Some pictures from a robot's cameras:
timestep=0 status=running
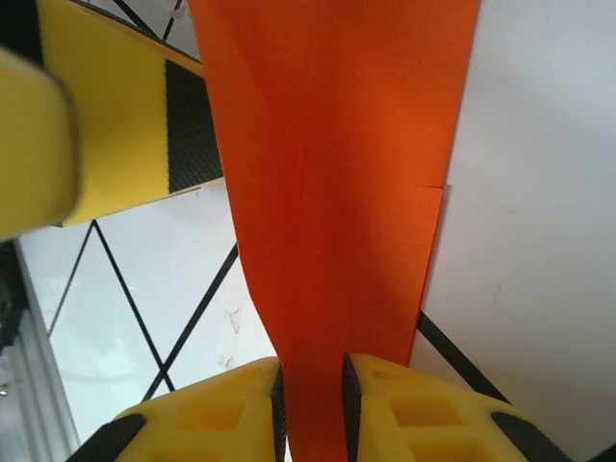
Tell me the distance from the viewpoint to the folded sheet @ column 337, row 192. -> 10.0cm.
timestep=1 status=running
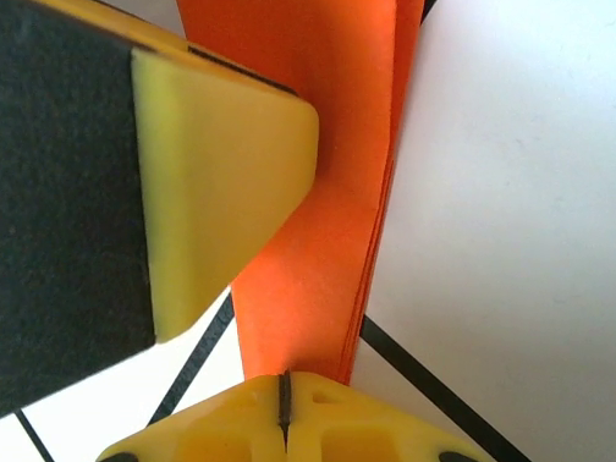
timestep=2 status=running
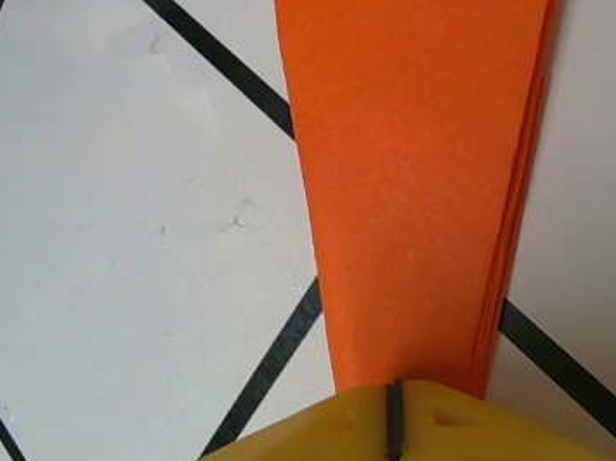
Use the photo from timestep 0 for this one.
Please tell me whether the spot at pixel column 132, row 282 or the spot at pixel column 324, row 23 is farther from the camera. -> The spot at pixel column 132, row 282.
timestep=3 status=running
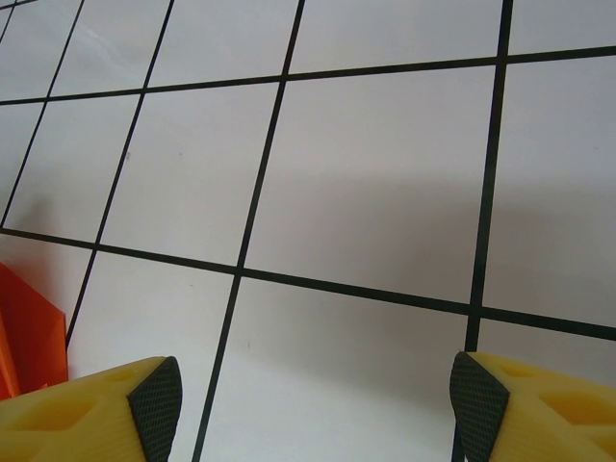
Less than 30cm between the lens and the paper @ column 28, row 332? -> Yes.
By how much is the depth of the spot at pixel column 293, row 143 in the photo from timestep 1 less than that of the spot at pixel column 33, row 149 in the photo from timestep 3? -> 19.6cm.
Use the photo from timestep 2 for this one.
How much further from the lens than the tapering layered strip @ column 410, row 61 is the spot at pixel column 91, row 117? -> 4.6cm.
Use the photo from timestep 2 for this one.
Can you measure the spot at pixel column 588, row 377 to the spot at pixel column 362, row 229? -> 3.5cm.
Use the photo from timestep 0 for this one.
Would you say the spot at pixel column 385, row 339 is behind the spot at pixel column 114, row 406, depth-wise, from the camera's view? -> No.
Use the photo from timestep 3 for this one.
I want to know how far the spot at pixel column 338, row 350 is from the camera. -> 14.7cm.
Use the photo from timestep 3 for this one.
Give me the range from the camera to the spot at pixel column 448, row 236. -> 14.2cm.
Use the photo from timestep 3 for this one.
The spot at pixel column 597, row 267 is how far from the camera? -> 12.1cm.
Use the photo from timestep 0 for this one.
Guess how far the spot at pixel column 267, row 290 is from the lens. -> 10.4cm.
